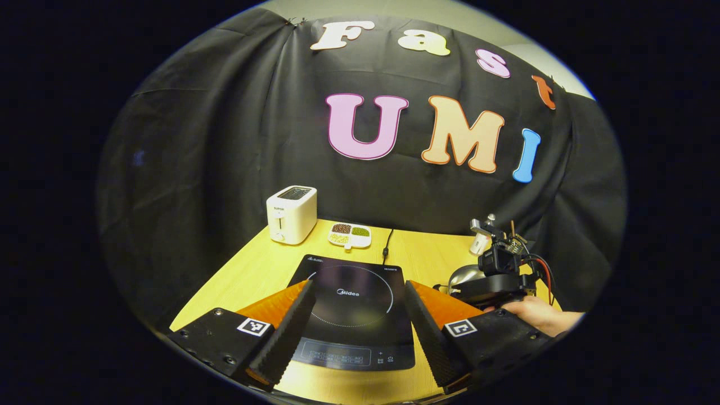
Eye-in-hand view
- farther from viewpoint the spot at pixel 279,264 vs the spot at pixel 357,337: The spot at pixel 279,264.
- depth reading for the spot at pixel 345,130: 62 cm.
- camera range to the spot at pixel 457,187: 64 cm.
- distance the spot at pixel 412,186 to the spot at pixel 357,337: 59 cm.
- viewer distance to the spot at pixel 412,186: 67 cm.
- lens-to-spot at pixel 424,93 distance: 50 cm.
